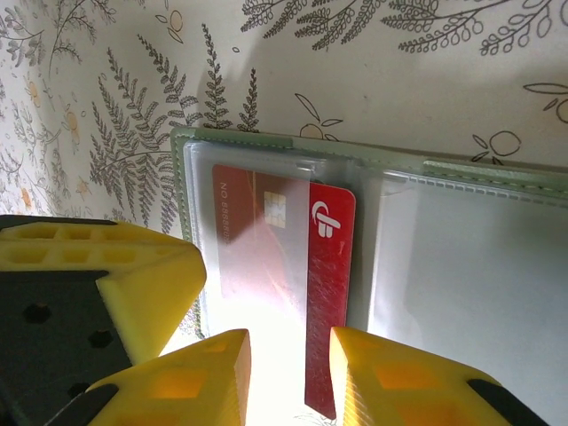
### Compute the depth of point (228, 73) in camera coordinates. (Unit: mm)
Around 122 mm.

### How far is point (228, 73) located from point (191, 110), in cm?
I get 2.7 cm.

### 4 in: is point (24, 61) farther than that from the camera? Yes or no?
Yes

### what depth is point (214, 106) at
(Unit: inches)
Its depth is about 5.1 in.

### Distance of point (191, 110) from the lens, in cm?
It's about 14.0 cm away.

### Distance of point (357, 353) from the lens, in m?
It's 0.074 m away.

